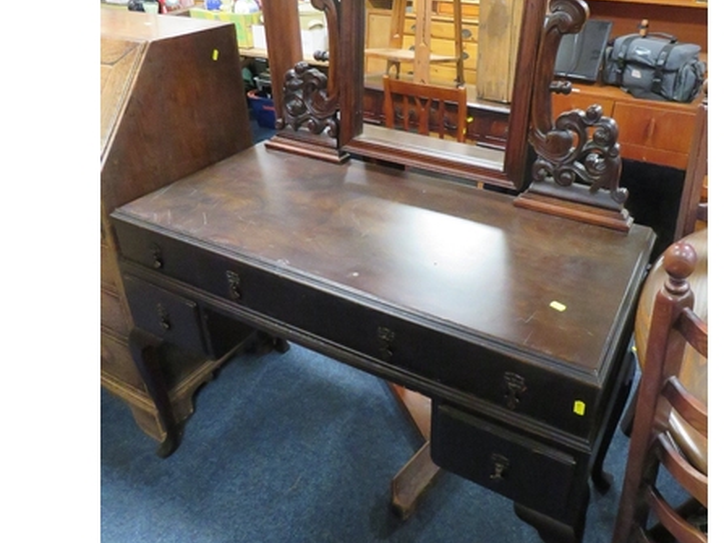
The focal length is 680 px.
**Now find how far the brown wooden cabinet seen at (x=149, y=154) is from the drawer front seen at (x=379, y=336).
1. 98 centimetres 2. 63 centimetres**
2

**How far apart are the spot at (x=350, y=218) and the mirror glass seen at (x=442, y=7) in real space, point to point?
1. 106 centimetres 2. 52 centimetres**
2

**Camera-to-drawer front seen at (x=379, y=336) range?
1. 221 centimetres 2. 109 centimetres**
2

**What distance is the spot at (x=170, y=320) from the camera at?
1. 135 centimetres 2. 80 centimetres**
1

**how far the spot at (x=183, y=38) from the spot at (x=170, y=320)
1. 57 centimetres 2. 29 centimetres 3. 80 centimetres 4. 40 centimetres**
1

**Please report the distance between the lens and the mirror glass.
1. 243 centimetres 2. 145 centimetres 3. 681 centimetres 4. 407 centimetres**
2

